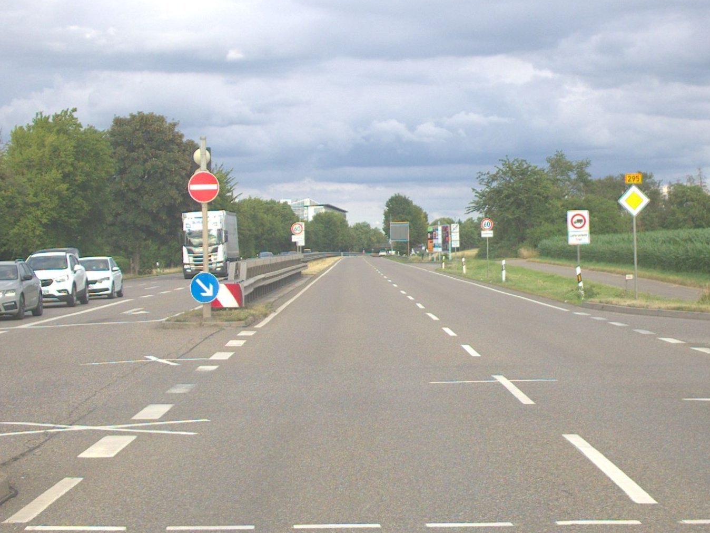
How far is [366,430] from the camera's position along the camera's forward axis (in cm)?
1516

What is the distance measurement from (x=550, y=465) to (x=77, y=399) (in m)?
7.21

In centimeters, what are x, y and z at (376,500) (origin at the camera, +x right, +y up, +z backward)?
(13, -140, -1090)

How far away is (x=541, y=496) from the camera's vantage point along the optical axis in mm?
11281

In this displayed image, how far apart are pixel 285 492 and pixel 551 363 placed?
43.1 ft

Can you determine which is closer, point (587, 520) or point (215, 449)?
point (587, 520)

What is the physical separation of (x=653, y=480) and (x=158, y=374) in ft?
35.4

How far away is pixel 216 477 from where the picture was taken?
12.0m

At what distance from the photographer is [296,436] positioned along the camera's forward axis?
14.7m

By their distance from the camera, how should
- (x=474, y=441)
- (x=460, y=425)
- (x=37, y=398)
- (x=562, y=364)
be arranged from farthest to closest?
(x=562, y=364) > (x=37, y=398) > (x=460, y=425) > (x=474, y=441)

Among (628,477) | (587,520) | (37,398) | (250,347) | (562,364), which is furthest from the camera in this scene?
(250,347)

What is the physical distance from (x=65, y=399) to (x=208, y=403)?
168cm

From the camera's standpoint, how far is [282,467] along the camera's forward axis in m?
12.6

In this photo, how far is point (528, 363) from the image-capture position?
948 inches

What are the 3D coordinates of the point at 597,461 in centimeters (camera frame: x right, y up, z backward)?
(174, -139, -1295)

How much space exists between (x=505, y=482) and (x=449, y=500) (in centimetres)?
90

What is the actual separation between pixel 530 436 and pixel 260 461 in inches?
103

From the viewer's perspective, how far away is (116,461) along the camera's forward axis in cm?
1306

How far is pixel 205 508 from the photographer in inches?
419

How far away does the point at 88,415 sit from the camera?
16.8 m

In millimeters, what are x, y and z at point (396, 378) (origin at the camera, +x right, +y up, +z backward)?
(501, -1317, -21452)

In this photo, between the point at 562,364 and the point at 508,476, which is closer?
the point at 508,476

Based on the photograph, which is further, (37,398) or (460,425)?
(37,398)
